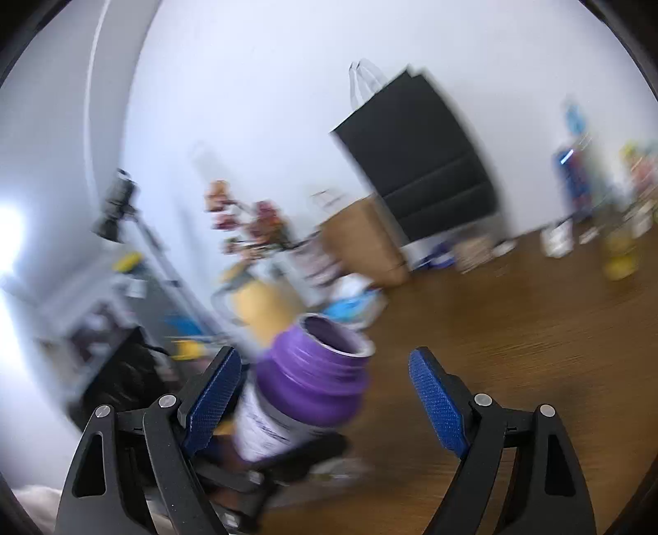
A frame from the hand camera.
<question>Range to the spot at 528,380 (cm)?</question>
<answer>Roughly 22.4 cm</answer>
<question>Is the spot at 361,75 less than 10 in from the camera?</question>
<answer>No</answer>
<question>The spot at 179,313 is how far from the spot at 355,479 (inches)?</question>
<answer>Roughly 103.3 in</answer>
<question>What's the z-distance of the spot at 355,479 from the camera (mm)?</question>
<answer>Roughly 261 mm</answer>
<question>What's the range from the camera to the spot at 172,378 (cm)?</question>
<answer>Roughly 17.1 cm</answer>
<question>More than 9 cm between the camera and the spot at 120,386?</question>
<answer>Yes</answer>
